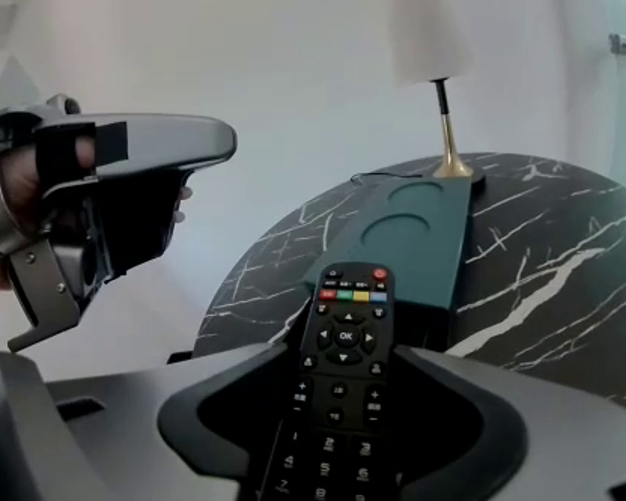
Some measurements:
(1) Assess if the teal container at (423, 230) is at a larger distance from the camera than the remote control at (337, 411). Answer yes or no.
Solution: yes
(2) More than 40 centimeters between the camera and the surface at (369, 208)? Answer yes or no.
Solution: no
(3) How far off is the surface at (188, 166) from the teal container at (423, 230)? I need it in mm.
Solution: around 222 millimeters
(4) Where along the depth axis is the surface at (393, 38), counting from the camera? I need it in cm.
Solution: around 26 centimeters
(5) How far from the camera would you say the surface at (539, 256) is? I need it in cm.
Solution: around 20 centimeters
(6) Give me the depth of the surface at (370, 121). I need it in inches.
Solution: around 21 inches
